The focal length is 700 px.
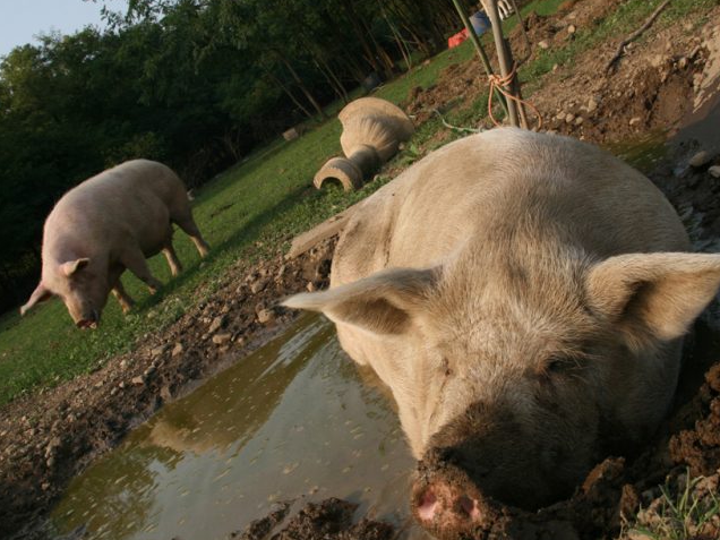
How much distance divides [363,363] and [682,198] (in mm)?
2475

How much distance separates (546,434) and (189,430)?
13.1ft

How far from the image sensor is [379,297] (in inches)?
103

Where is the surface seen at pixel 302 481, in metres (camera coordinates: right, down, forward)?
(-0.31, 1.15, 3.80)

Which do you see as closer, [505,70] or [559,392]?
[559,392]

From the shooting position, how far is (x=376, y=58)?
37091 mm

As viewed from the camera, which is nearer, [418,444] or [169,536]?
[418,444]

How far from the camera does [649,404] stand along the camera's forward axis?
8.59 feet

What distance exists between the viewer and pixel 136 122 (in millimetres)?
43684

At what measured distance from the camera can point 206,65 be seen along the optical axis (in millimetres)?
34906

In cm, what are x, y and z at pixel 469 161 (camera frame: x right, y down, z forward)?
(63, -62, 398)

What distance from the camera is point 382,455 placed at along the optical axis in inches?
143

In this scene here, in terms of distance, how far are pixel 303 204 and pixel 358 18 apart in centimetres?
2606

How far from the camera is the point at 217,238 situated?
14.5m

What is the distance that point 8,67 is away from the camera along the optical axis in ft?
147

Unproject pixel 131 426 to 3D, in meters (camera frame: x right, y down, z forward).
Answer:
(-2.07, 1.42, 6.46)

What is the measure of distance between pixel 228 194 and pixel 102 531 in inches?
727

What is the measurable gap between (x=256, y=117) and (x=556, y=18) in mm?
28697

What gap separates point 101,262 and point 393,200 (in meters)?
7.81

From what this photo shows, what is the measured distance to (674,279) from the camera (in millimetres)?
2232

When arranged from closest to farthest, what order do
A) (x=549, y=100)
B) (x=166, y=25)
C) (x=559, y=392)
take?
1. (x=559, y=392)
2. (x=549, y=100)
3. (x=166, y=25)

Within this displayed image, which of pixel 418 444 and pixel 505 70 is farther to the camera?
pixel 505 70

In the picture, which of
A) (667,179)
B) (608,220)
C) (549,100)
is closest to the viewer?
(608,220)
